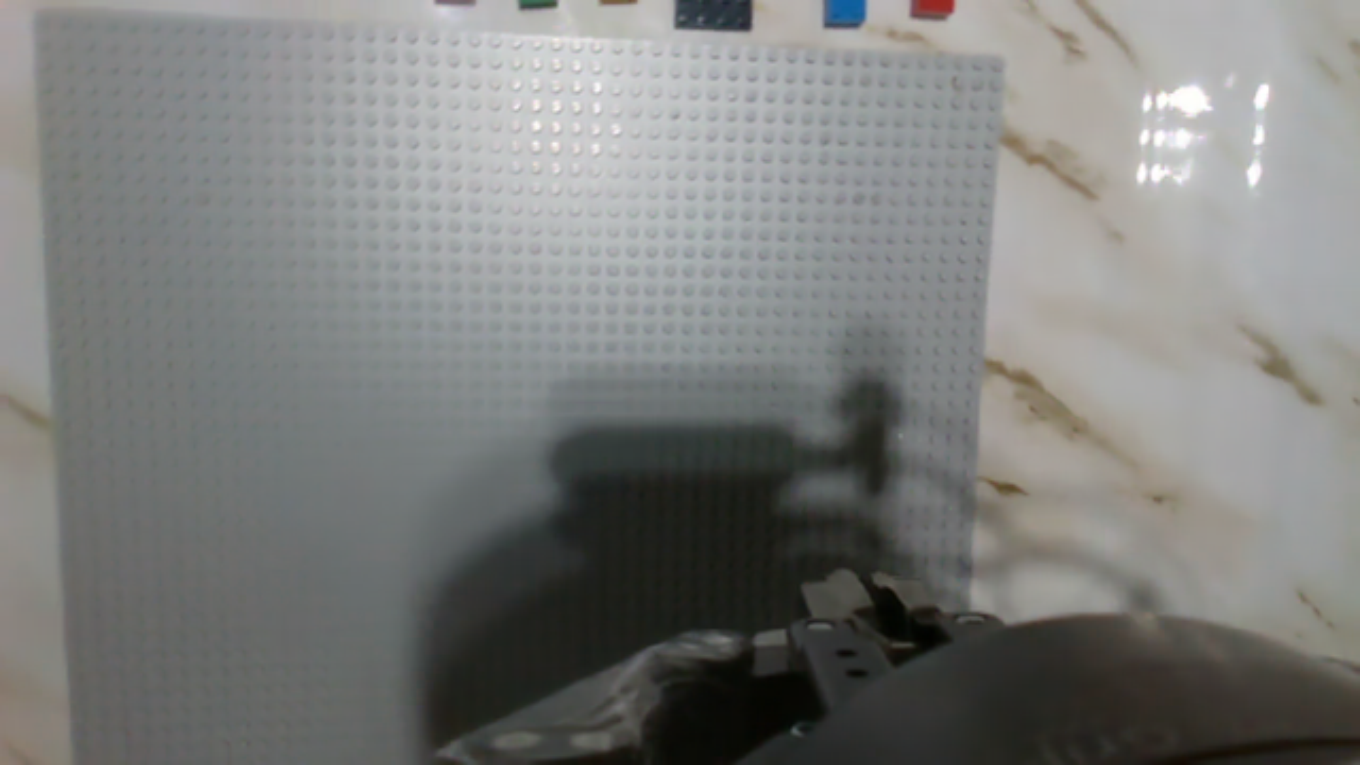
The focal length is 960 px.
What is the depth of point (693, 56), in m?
0.40
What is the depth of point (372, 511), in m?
0.40
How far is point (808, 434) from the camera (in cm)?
42.1
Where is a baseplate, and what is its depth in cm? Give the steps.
Location: (447, 256)
Opposite edges: (56, 388), (978, 388)
Size in pixels = 978 − 56 = 922 px
Real size ≈ 38.0 cm
Depth = focal length × real size ÷ size in pixels = 960 × 38.0 ÷ 922 = 39.6 cm
